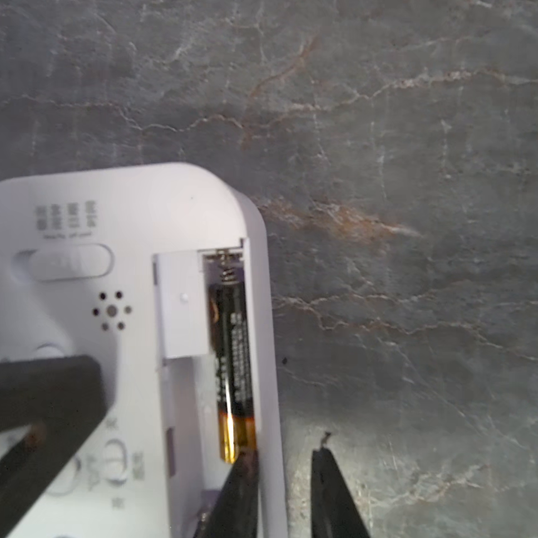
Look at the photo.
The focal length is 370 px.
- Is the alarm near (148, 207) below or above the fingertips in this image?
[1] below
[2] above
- [2]
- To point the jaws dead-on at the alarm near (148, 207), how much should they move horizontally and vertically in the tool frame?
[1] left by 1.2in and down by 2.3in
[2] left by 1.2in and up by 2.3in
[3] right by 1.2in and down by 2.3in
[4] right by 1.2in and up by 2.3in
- [2]
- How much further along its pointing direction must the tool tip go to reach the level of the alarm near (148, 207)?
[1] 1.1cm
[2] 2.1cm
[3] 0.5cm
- [2]
